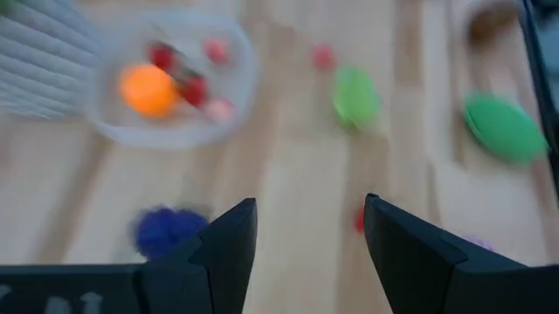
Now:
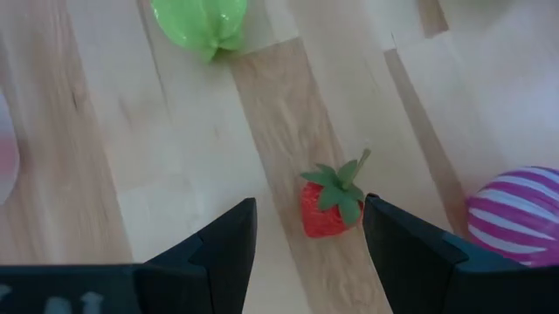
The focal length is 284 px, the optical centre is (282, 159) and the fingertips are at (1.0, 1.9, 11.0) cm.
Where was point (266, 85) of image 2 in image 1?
[362, 154]
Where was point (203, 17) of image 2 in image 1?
[354, 107]
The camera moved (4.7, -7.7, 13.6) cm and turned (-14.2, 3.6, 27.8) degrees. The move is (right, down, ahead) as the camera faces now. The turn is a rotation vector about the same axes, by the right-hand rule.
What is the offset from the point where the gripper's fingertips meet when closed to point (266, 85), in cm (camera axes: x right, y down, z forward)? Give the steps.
Match in image 1: (362, 154)
Lens distortion: small
With the camera's turn undone = (362, 154) rotated by (14.2, -3.6, -27.8) degrees = (318, 51)
Disparity in x = 318 - 266 = 52 px
Pixels from centre = 318 - 282 = 36 px
Depth = (focal length · move right - pixels from centre · move ahead) / disparity = (284 · 4.7 - 36 · 13.6) / 52 = (1334.8 - 489.6) / 52 = 845.2 / 52 = 16.3 cm
Right of the camera = (x - centre x) · depth / focal length = (266 - 282) · 16.3 / 284 = -0.9 cm
Down from the camera = (y - centre y) · depth / focal length = (85 - 159) · 16.3 / 284 = -4.2 cm
Offset = (right, down, depth) - fingertips = (-0.9, -4.2, 16.3) - (1.0, 1.9, 11.0) = (-1.9, -6.1, 5.3) cm
Would closing now pinch that exact spot? no
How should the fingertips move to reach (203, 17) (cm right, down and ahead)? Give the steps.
Match in image 1: (354, 107)
Lens distortion: small
With the camera's turn undone = (354, 107) rotated by (14.2, -3.6, -27.8) degrees = (289, 6)
Disparity in x = 289 - 203 = 86 px
Pixels from centre = 289 - 282 = 7 px
Depth = (focal length · move right - pixels from centre · move ahead) / disparity = (284 · 4.7 - 7 · 13.6) / 86 = (1334.8 - 95.2) / 86 = 1239.6 / 86 = 14.4 cm
Right of the camera ≈ -4.0 cm
Down from the camera ≈ -7.4 cm
Offset = (right, down, depth) - fingertips = (-4.0, -7.4, 14.4) - (1.0, 1.9, 11.0) = (-5.0, -9.3, 3.4) cm
Would closing now pinch that exact spot? no
